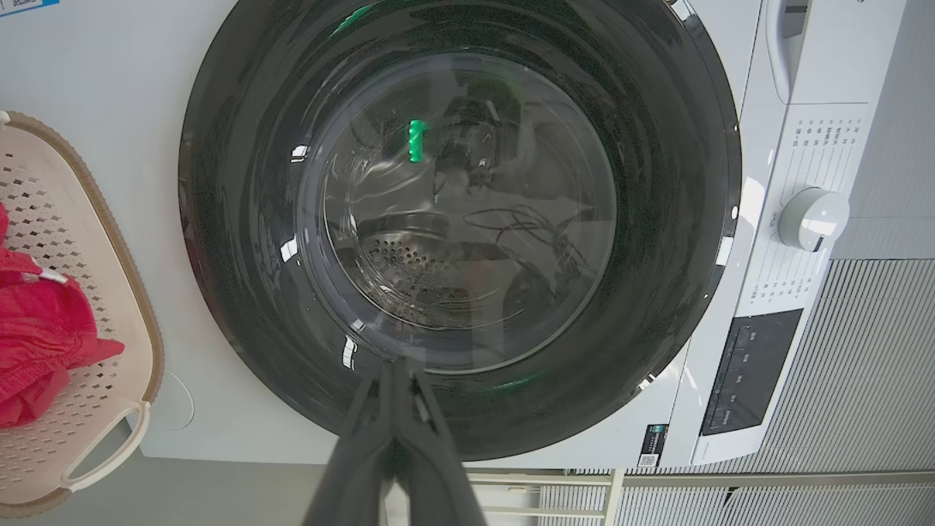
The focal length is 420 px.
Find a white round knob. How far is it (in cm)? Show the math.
Pixel: (811, 219)
Opposite edges: (803, 250), (821, 188)
Size in the image = √((821 − 803)² + (250 − 188)²) = 65 px
Real size ≈ 5.1 cm
Distance = focal length × real size / size in the image = 420 × 5.1 / 65 = 33.0 cm
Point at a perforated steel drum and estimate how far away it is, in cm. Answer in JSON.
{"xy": [414, 264], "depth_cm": 41.9}
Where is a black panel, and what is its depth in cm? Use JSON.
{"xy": [750, 370], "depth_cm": 39.7}
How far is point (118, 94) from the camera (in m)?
0.36
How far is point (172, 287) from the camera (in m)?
0.44
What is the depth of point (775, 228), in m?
0.35
